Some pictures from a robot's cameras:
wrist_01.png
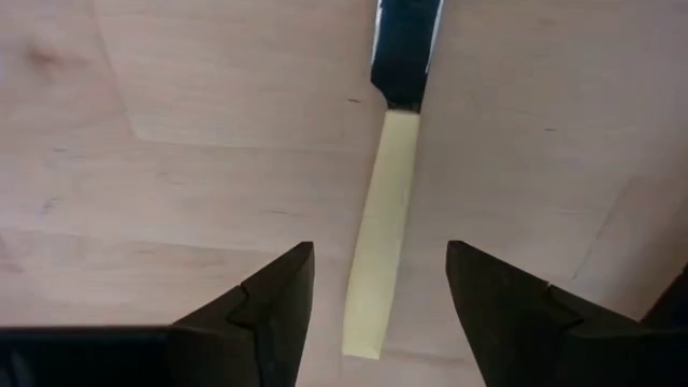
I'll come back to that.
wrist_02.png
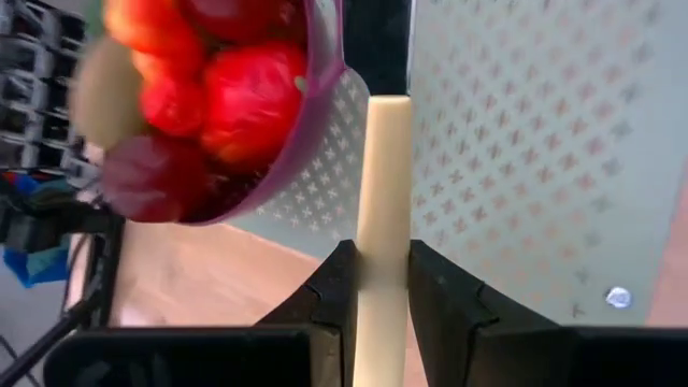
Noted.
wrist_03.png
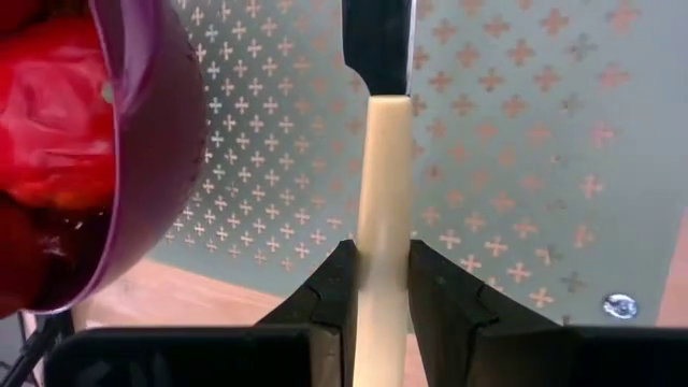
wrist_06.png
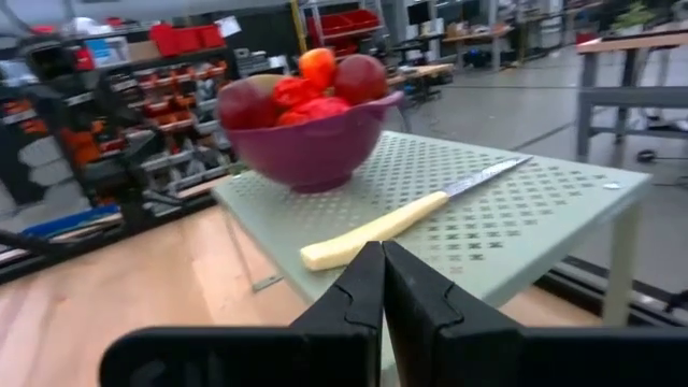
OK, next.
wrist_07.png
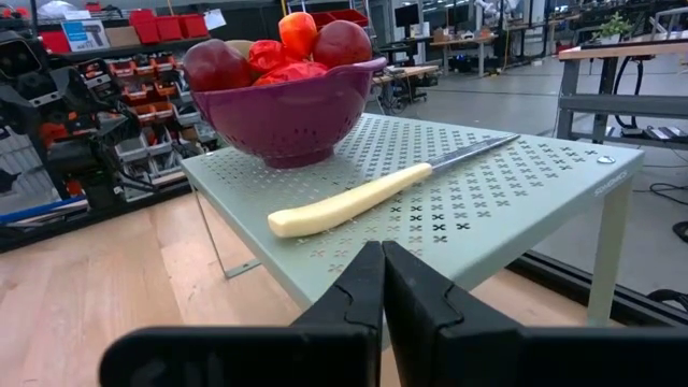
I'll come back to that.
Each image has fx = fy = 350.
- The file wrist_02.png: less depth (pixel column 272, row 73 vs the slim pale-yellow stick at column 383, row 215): slim pale-yellow stick at column 383, row 215
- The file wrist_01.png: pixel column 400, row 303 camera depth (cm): 16.3
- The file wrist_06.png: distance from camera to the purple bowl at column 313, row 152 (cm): 26.2
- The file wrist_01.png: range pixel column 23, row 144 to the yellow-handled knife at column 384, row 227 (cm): 14.2
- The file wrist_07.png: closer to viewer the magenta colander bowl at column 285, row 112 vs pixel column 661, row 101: magenta colander bowl at column 285, row 112
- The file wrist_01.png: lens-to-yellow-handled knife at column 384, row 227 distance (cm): 13.4
